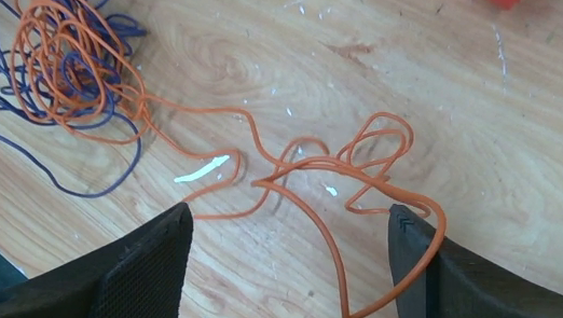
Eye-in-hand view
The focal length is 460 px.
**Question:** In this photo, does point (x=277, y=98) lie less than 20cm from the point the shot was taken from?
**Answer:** nope

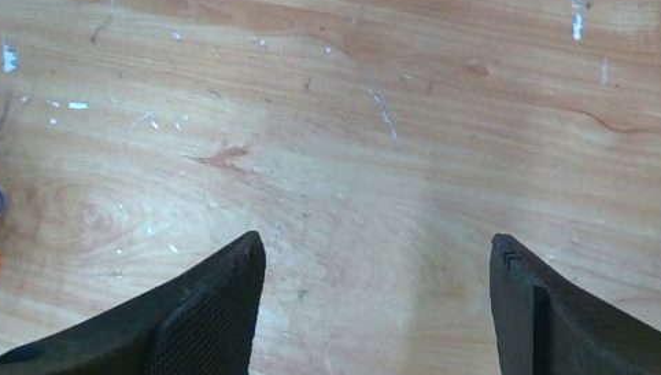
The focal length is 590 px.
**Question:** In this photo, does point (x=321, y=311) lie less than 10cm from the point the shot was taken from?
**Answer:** nope

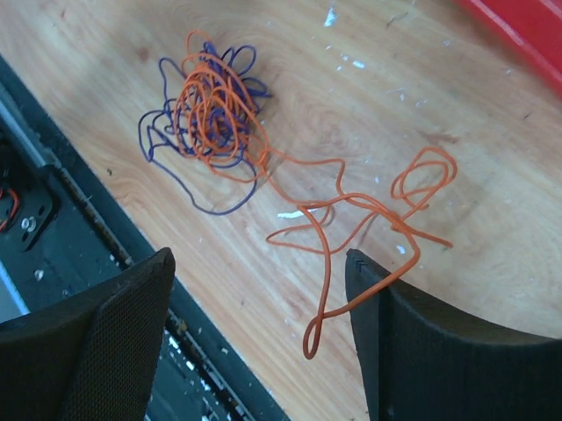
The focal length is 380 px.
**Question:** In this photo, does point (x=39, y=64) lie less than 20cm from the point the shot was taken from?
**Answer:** nope

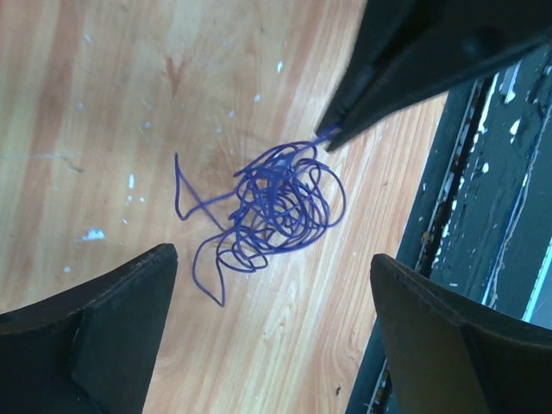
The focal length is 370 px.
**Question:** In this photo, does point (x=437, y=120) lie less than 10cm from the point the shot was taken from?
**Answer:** nope

